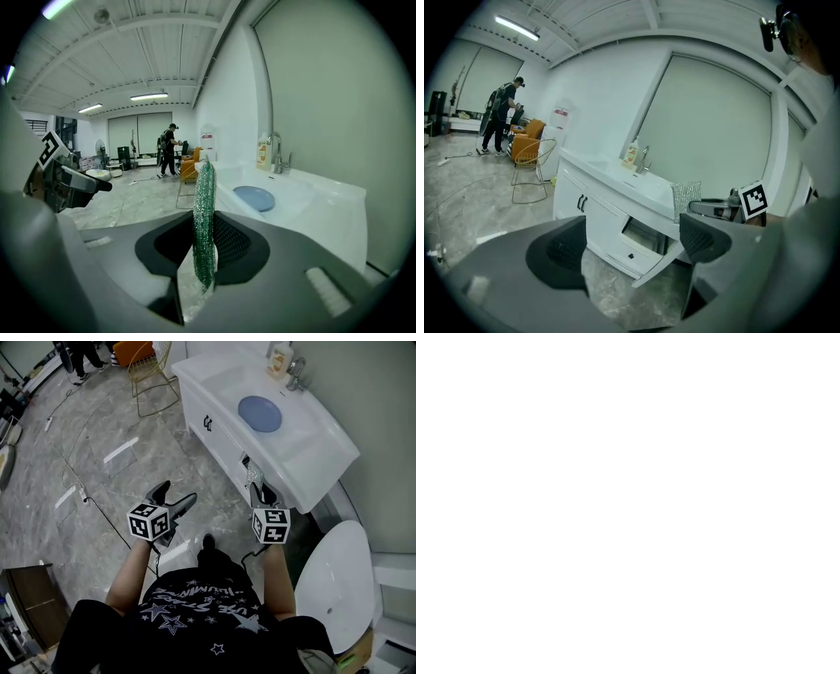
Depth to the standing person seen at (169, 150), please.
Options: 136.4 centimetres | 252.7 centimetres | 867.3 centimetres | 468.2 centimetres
252.7 centimetres
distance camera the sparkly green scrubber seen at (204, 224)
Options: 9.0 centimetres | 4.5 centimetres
9.0 centimetres
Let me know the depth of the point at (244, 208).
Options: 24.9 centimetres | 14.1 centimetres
24.9 centimetres
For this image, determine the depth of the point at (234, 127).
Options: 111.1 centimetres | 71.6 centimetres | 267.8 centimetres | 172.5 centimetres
111.1 centimetres
